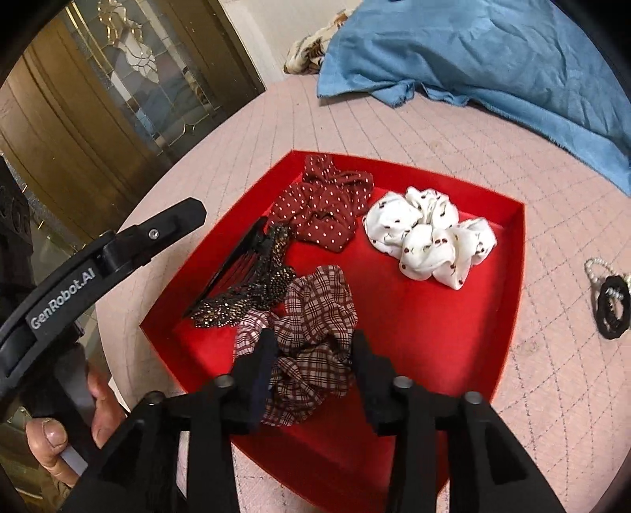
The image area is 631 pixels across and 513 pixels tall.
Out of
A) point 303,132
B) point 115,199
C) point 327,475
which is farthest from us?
point 115,199

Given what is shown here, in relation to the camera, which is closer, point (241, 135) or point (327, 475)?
point (327, 475)

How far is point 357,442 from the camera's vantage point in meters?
0.114

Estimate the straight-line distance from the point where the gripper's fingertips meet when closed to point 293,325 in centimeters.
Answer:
1.6

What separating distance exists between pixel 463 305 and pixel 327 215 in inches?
4.66

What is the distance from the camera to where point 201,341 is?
0.181 meters

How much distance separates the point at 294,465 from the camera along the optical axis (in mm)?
106

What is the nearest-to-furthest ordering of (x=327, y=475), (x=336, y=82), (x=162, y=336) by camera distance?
(x=327, y=475) → (x=162, y=336) → (x=336, y=82)

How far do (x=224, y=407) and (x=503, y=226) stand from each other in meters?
0.224

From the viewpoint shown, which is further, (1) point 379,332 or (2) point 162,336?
(2) point 162,336

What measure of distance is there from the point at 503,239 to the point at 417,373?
0.424 ft

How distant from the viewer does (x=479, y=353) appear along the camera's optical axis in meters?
0.118

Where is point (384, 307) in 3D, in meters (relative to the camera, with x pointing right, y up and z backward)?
(0.049, -0.023, -0.154)

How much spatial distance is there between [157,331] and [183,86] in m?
0.954

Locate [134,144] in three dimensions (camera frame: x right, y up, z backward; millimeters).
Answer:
(-632, 458, -602)

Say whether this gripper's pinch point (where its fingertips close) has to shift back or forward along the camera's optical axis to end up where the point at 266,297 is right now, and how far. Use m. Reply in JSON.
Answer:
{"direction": "forward", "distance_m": 0.030}

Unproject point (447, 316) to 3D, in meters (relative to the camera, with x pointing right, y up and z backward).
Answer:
(0.088, -0.028, -0.137)

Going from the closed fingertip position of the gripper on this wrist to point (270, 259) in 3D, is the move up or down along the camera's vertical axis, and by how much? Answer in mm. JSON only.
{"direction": "up", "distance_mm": 45}

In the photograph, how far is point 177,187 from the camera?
388mm

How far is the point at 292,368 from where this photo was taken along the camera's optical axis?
0.123 metres

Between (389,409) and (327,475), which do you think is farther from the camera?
(327,475)

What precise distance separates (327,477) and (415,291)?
133mm

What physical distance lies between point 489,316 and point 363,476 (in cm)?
12.8

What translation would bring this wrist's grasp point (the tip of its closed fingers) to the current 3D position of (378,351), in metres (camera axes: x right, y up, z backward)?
(0.040, -0.012, -0.012)

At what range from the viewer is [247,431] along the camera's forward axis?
64mm

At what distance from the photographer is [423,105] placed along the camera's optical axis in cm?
30.1

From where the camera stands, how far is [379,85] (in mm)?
318
